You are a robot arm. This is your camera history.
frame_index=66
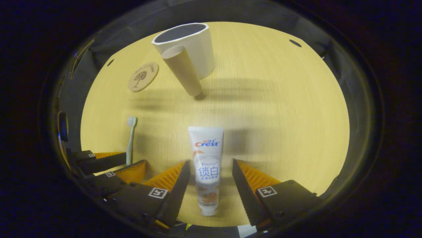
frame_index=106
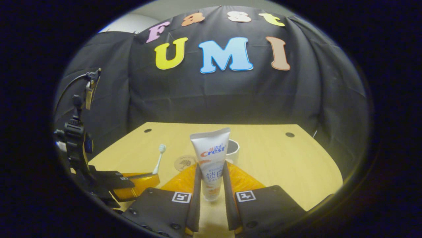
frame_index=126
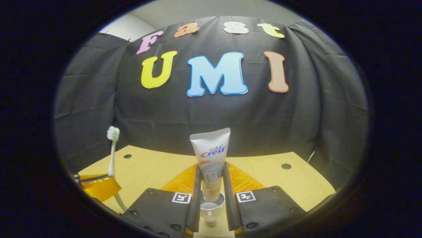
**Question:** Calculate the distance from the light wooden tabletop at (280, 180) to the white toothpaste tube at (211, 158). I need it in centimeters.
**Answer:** 39.1

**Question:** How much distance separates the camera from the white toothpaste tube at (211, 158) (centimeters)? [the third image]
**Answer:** 11.4

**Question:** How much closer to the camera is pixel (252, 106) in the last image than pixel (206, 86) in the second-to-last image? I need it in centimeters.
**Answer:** 13.0

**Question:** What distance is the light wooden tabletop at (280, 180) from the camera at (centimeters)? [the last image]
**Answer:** 29.6

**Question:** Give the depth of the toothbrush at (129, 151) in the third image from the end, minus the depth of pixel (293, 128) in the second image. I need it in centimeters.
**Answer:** -37.1

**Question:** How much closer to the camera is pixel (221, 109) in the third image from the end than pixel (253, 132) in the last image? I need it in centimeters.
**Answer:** 41.9

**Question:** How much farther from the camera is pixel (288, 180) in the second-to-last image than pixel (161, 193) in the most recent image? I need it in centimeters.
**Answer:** 13.9

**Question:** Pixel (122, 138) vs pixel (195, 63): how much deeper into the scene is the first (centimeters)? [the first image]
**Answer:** 4.0

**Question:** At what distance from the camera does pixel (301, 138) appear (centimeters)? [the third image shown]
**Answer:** 51.3

